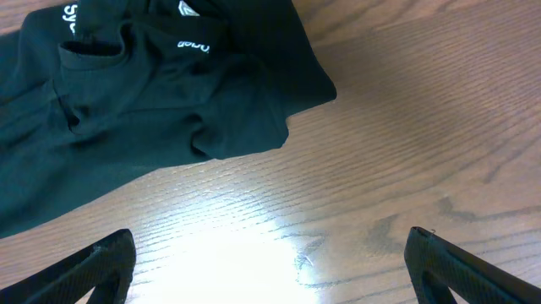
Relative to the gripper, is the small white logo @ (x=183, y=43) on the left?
yes
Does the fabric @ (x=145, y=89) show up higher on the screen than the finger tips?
yes
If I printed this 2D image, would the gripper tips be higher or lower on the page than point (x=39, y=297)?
higher
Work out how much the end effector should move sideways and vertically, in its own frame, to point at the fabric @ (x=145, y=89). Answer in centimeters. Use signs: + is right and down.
(-10.0, -2.5)
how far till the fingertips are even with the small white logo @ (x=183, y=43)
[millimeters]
162
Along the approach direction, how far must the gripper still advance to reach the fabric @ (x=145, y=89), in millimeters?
150
